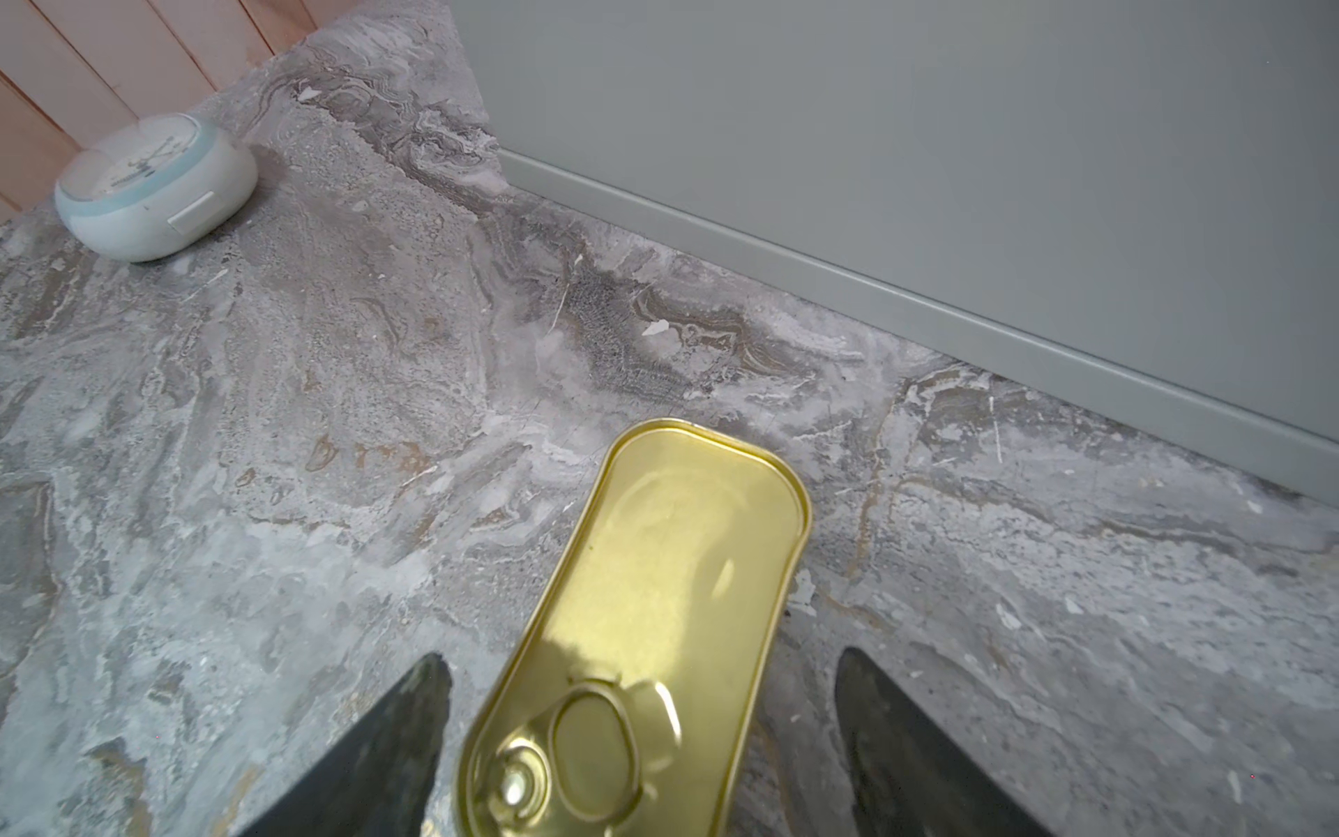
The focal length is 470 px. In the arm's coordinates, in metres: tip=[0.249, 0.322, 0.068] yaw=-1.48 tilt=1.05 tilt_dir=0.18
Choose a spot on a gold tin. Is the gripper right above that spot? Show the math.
Gold tin: pixel (667, 579)
Spot straight below the gripper: (637, 679)
Error right in the picture ≈ 0.007 m
Error up in the picture ≈ 0.019 m
Picture right, in the arm's axes = (cos(yaw), sin(yaw)) = (cos(-1.48), sin(-1.48)) = (0.091, -0.996)
Picture up, in the arm's axes = (-sin(yaw), cos(yaw)) = (0.996, 0.091)
Move = error right × picture right + error up × picture up = 0.007 × (0.091, -0.996) + 0.019 × (0.996, 0.091) = (0.020, -0.005) m
Goal = tip + move = (0.249, 0.322) + (0.020, -0.005) = (0.269, 0.317) m
Distance to move = √(0.020² + (-0.005)²) = 0.021 m
Lined up (within 0.02 m)? 0.021 ≥ 0.02, so no
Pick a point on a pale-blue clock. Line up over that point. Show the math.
Pale-blue clock: pixel (155, 189)
Spot straight below the gripper: (637, 679)
Error right in the picture ≈ -0.284 m
Error up in the picture ≈ 0.241 m
Picture right, in the arm's axes = (cos(yaw), sin(yaw)) = (cos(-1.48), sin(-1.48)) = (0.091, -0.996)
Picture up, in the arm's axes = (-sin(yaw), cos(yaw)) = (0.996, 0.091)
Move = error right × picture right + error up × picture up = -0.284 × (0.091, -0.996) + 0.241 × (0.996, 0.091) = (0.214, 0.305) m
Goal = tip + move = (0.249, 0.322) + (0.214, 0.305) = (0.463, 0.627) m
Distance to move = √(0.214² + 0.305²) = 0.373 m
Already lined up (within 0.02 m)? 0.373 ≥ 0.02, so no
